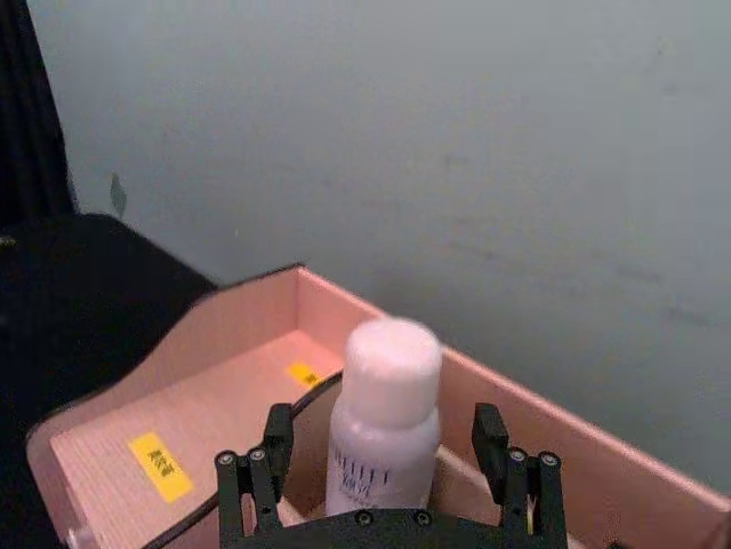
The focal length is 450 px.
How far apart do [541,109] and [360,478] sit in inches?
8.70

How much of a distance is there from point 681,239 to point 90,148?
84.2cm

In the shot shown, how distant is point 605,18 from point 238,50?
1.057ft

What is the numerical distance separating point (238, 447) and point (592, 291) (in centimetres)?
22.7

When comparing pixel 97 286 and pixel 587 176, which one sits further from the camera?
pixel 97 286

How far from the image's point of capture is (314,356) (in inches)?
12.85

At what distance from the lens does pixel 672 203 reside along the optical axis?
23.1cm

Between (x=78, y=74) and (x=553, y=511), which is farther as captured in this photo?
(x=78, y=74)

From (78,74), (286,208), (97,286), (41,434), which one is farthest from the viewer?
(78,74)

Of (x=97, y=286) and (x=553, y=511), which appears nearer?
(x=553, y=511)

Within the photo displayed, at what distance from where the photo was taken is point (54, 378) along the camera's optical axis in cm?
40.9

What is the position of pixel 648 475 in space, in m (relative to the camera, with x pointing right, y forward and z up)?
(0.120, 0.187, -0.084)

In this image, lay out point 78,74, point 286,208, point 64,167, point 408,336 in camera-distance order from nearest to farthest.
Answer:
1. point 408,336
2. point 286,208
3. point 78,74
4. point 64,167

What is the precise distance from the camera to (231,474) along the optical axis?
131 mm

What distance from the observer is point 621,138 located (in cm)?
23.7

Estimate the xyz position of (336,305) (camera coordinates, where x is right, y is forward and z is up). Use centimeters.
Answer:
(-1.8, 30.9, -2.1)

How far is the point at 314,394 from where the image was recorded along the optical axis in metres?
0.224

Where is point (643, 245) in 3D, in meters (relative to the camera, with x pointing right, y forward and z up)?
(0.155, 0.246, 0.016)

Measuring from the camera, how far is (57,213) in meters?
0.875

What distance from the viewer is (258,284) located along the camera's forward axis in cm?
31.2

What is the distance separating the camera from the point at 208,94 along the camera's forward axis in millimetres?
479

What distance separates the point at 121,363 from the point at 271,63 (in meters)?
0.315

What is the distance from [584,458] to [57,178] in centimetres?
98.0
